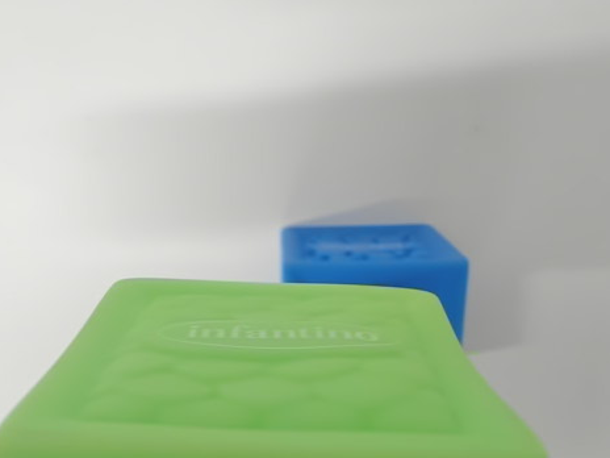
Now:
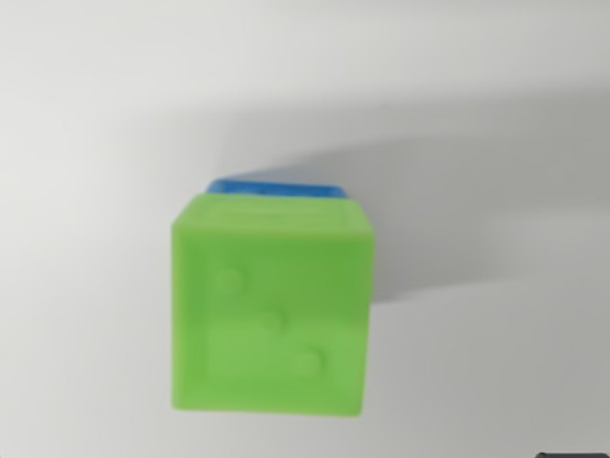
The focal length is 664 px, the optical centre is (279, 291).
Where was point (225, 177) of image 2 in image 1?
[294, 223]
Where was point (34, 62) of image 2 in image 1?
[72, 112]
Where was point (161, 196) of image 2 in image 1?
[222, 251]
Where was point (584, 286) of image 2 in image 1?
out of view
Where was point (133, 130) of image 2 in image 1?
[187, 180]
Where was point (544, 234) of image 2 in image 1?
out of view
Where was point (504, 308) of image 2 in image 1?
out of view
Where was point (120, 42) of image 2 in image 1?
[167, 82]
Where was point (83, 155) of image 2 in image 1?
[132, 212]
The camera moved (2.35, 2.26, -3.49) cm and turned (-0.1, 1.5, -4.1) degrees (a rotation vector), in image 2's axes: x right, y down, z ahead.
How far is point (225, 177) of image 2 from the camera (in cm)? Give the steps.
Match in image 1: (294, 223)
Lens distortion: small
Without the rotation = (294, 223) rotated by (0.1, -1.5, 4.1) degrees = (281, 222)
Parallax in x = 281 - 225 = 56 px
Pixels from centre = 281 - 279 = 2 px
Depth = (focal length * move right - pixels from centre * move ahead) / parallax = (664 * 2.35 - 2 * (-3.49)) / 56 = (1560.4 - (-6.98)) / 56 = 1567.38 / 56 = 28.0 cm
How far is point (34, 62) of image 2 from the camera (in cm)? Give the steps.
Match in image 1: (72, 112)
Lens distortion: small
Without the rotation = (72, 112) rotated by (0.1, -1.5, 4.1) degrees = (66, 94)
Parallax in x = 66 - 34 = 32 px
Pixels from centre = 66 - 279 = -213 px
Depth = (focal length * move right - pixels from centre * move ahead) / parallax = (664 * 2.35 - (-213) * (-3.49)) / 32 = (1560.4 - 743.37) / 32 = 817.03 / 32 = 25.5 cm
